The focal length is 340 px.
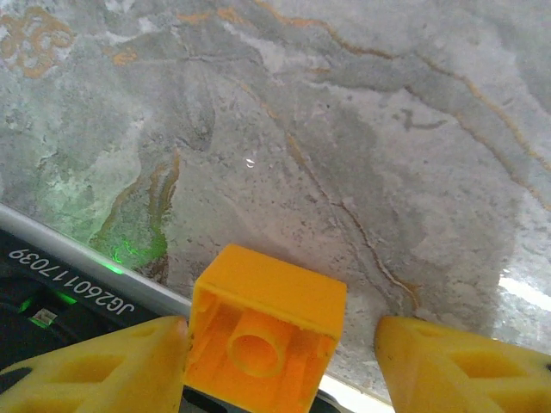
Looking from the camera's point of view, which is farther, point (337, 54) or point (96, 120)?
point (96, 120)

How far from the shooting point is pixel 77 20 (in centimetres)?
8.1

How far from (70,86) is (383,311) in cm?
10.1

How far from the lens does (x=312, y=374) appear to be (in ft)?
0.264

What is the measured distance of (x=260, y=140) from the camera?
8.0cm

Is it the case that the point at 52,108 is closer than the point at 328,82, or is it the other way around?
the point at 328,82

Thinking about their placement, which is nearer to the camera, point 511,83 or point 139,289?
point 511,83

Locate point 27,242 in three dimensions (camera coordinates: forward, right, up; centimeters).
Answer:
(11.5, -8.7, -1.2)

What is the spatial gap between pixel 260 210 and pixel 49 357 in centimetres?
5.5

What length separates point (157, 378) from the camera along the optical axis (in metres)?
0.073

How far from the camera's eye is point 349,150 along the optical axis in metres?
0.075

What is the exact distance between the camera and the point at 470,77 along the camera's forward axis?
0.064 meters

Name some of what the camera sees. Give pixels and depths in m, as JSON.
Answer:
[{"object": "orange brick", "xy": [268, 330], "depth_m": 0.077}]

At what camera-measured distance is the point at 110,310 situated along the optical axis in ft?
0.352

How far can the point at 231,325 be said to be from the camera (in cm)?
8.9

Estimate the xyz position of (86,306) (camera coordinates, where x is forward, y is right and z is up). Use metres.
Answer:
(0.106, -0.061, -0.032)

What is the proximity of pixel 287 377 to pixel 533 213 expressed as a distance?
0.068 m

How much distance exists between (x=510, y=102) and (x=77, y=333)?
0.125 m
